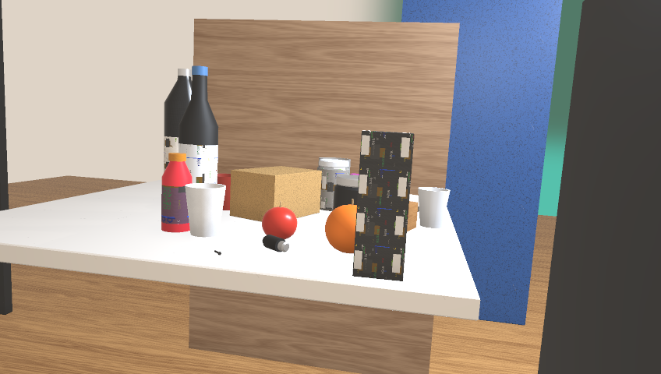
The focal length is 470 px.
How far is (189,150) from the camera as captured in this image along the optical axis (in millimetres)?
905

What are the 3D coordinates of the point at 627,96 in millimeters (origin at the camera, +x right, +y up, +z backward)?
(573, 176, -908)

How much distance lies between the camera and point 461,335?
2055mm

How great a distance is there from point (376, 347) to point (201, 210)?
3.584 ft

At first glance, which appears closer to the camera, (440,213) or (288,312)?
(440,213)

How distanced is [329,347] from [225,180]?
36.47 inches

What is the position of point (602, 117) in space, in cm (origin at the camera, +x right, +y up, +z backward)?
(59.2, 15.2, -102.4)

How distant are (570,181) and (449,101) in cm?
47.3

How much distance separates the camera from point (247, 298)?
173.7 cm

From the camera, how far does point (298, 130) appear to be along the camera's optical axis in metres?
1.625

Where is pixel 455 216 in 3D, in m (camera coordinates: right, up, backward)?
(0.584, -0.137, -2.194)

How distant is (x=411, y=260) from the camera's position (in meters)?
0.732

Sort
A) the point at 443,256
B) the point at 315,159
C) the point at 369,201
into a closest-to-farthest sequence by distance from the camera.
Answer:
1. the point at 369,201
2. the point at 443,256
3. the point at 315,159

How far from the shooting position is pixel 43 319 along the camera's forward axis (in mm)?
1987

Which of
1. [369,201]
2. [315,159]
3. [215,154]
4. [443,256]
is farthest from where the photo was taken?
[315,159]

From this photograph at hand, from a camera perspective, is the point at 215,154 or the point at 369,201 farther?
the point at 215,154

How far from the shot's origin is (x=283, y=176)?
94.6 cm

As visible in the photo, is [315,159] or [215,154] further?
[315,159]

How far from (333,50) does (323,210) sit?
68.9cm

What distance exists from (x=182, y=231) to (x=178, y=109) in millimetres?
349

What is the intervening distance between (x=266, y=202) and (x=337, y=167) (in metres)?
0.226

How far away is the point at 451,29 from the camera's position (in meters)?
1.495

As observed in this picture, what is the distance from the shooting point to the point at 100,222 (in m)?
0.870
